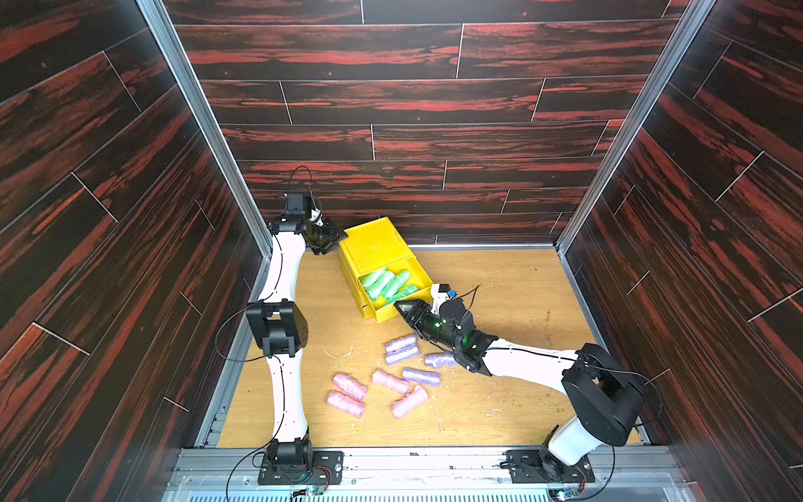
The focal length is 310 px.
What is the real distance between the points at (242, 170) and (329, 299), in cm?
50.8
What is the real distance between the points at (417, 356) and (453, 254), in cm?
44.6
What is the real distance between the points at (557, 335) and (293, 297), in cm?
82.0
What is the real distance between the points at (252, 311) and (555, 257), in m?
1.09
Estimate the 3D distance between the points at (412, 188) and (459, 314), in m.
0.55
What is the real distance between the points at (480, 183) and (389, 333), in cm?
57.8
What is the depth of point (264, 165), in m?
0.98
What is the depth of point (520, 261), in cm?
119.0
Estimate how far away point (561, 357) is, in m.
0.51
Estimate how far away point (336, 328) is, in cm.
101.4
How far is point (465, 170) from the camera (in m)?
0.97
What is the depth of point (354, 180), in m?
1.01
